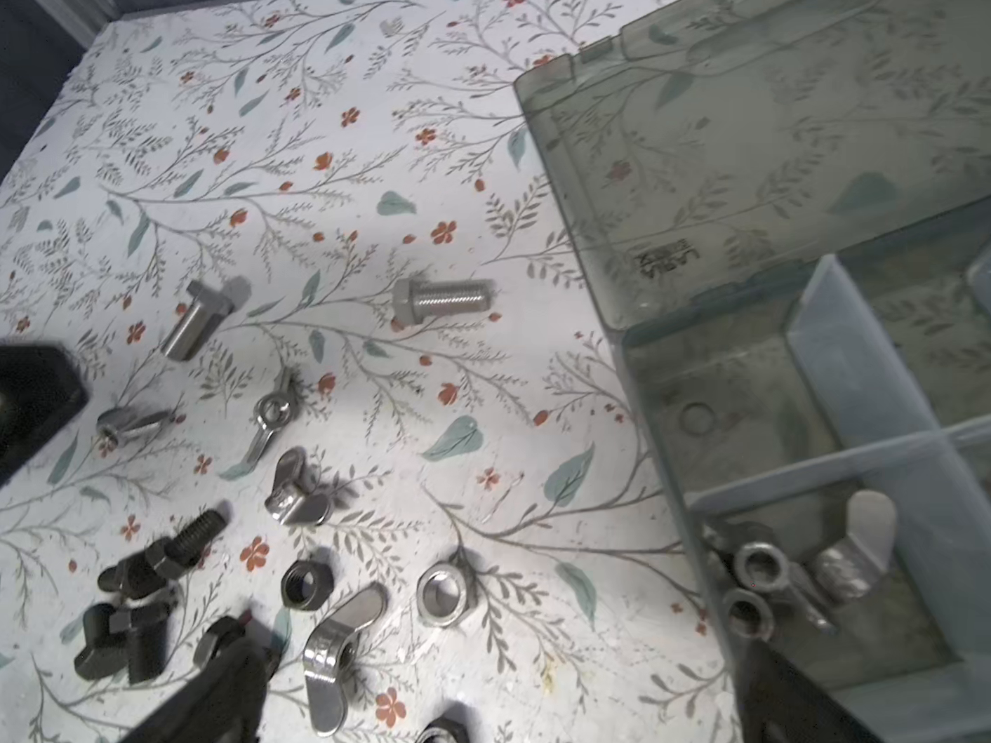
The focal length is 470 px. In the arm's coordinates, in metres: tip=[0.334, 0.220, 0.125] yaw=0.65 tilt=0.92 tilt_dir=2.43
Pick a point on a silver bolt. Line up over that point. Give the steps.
Silver bolt: pixel (424, 299)
Where the gripper would land: (570, 644)
Offset right in the image ≈ -0.066 m
Offset up in the image ≈ 0.158 m
Image right, in the arm's axes = (cos(yaw), sin(yaw)) = (cos(0.65), sin(0.65)) = (0.796, 0.605)
Image up, in the arm's axes = (-sin(yaw), cos(yaw)) = (-0.605, 0.796)
Move = offset right × image right + offset up × image up = -0.066 × (0.796, 0.605) + 0.158 × (-0.605, 0.796) = (-0.148, 0.086) m
New position = tip + move = (0.334, 0.220) + (-0.148, 0.086) = (0.186, 0.306) m
Length of the move = √((-0.148)² + 0.086²) = 0.171 m
Lined up before the move (within 0.02 m)? 0.171 ≥ 0.02, so no
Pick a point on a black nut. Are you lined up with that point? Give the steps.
Black nut: pixel (308, 580)
Where the gripper would land: (570, 644)
Offset right in the image ≈ -0.129 m
Offset up in the image ≈ 0.027 m
Image right, in the arm's axes = (cos(yaw), sin(yaw)) = (cos(0.65), sin(0.65)) = (0.796, 0.605)
Image up, in the arm's axes = (-sin(yaw), cos(yaw)) = (-0.605, 0.796)
Move = offset right × image right + offset up × image up = -0.129 × (0.796, 0.605) + 0.027 × (-0.605, 0.796) = (-0.119, -0.057) m
New position = tip + move = (0.334, 0.220) + (-0.119, -0.057) = (0.215, 0.163) m
Length of the move = √((-0.119)² + (-0.057)²) = 0.132 m
Lined up (within 0.02 m)? 0.132 ≥ 0.02, so no
